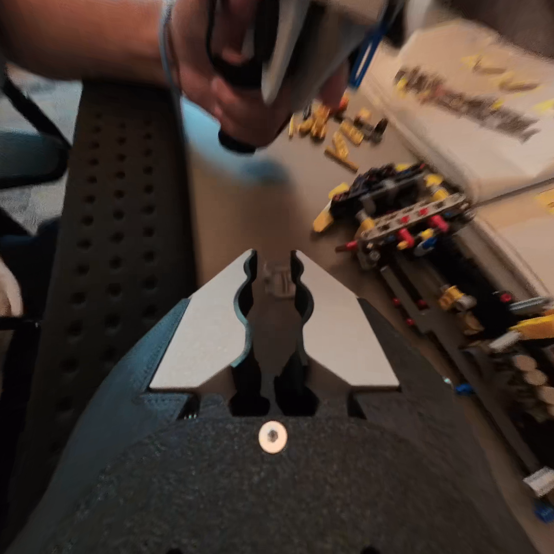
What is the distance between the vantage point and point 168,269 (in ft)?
0.54

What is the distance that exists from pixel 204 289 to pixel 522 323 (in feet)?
0.52

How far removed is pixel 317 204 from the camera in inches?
8.28

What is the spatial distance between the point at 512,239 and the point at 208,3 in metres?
0.27

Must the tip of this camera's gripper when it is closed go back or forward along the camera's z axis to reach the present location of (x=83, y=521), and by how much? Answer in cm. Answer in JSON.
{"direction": "back", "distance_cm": 11.3}

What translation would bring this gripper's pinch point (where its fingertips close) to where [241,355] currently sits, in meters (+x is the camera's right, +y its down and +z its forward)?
(-0.010, 0.039, -0.080)

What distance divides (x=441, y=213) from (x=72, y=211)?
0.28 m

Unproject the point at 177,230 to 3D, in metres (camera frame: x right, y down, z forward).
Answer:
(-0.078, -0.037, 0.182)

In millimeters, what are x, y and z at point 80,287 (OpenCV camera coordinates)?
(-135, 7, 160)

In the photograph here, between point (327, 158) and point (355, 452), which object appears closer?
point (355, 452)

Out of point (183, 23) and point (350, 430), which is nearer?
point (350, 430)

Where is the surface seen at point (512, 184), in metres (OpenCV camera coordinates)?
(0.196, -0.077, 0.194)

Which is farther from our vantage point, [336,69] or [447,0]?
[447,0]

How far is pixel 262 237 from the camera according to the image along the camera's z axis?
198mm

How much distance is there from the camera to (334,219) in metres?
0.19

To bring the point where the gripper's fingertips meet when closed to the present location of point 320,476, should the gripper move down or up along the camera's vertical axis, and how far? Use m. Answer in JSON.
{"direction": "down", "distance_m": 0.053}

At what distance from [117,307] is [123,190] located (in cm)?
10.1

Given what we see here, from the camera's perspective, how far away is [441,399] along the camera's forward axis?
0.06 metres

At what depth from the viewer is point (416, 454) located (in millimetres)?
47

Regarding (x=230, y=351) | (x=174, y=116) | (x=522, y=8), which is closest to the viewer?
(x=230, y=351)

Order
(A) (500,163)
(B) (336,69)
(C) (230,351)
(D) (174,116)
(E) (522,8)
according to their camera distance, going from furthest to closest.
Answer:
(E) (522,8)
(D) (174,116)
(A) (500,163)
(B) (336,69)
(C) (230,351)

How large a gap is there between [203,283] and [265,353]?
0.236ft

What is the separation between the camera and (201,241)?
19.8 centimetres

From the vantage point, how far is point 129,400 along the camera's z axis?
0.06 meters

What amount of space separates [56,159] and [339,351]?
15.13 inches

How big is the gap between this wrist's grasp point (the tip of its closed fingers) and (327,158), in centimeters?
13.9

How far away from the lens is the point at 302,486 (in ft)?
0.14
